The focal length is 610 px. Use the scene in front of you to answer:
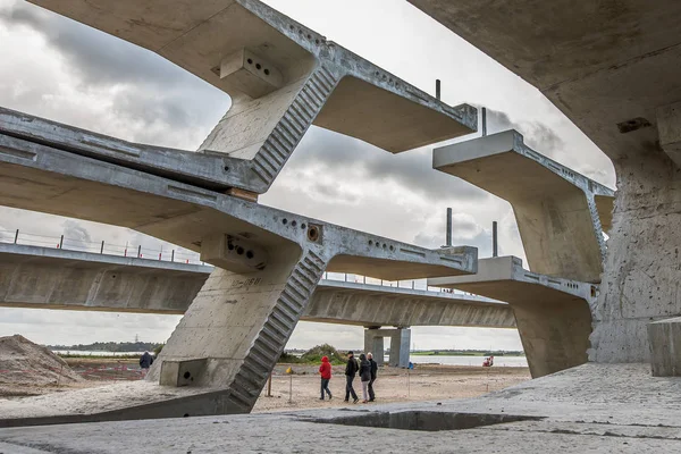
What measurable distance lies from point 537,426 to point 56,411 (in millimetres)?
8703

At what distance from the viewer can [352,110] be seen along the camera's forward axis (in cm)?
1716

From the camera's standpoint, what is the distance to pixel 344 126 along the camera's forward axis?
18406 mm

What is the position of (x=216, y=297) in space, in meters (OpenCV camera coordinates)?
(-2.97, 1.70, 14.59)

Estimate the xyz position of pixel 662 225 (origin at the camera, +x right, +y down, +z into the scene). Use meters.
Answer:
(5.34, -0.03, 10.12)

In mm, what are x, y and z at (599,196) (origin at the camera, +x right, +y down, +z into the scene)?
(9384, -1088, 22078)

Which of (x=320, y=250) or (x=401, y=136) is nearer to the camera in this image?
(x=320, y=250)

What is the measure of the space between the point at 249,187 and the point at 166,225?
1996 millimetres

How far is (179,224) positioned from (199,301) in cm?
280

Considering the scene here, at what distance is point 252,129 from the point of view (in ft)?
46.1

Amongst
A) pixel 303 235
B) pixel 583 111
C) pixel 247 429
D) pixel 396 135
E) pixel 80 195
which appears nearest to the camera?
pixel 247 429

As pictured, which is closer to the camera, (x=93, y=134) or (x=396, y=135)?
(x=93, y=134)

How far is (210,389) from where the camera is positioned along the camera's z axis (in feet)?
38.2

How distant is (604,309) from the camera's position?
10086 mm

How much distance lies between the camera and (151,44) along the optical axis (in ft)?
46.0

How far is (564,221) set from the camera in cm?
2152

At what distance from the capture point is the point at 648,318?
9.38 meters

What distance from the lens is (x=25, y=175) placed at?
32.6ft

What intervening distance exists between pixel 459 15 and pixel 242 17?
7863mm

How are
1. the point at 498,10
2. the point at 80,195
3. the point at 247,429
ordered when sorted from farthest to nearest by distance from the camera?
the point at 80,195, the point at 498,10, the point at 247,429

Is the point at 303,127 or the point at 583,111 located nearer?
the point at 583,111

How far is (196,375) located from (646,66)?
9885 mm

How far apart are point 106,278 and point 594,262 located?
1766 centimetres
